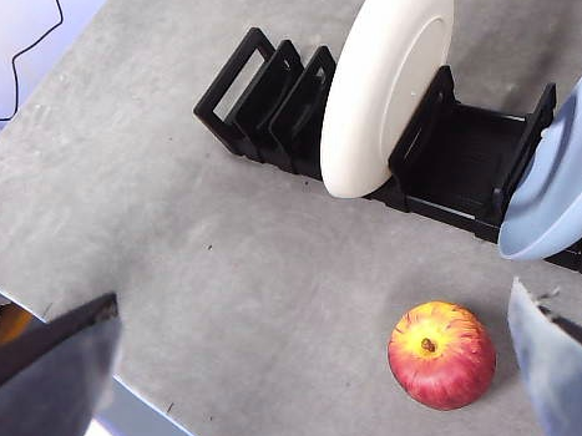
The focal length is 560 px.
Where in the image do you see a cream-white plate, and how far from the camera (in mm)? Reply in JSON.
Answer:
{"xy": [386, 72], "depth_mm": 367}

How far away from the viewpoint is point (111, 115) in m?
0.780

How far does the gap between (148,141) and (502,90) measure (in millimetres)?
429

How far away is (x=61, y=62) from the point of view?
2.961ft

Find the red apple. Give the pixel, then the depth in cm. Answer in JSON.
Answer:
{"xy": [443, 354], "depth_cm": 37.2}

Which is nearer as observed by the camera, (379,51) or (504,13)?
(379,51)

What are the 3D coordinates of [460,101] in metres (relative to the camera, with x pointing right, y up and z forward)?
(0.166, 0.114, 0.539)

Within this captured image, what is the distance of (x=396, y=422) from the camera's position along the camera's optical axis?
428 mm

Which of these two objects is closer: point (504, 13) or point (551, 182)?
point (551, 182)

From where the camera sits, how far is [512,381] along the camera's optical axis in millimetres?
404

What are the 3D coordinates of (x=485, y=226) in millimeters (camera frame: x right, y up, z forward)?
(156, -7, 443)

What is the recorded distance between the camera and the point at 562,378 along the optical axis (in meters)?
0.109

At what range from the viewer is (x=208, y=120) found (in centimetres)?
59.5

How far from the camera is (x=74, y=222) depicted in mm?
706

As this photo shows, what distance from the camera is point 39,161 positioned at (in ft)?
2.629

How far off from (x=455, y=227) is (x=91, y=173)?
0.478m

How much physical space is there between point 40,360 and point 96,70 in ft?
2.718

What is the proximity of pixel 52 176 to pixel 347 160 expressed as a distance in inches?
20.44

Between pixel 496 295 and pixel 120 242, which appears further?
pixel 120 242

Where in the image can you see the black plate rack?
[276,105]
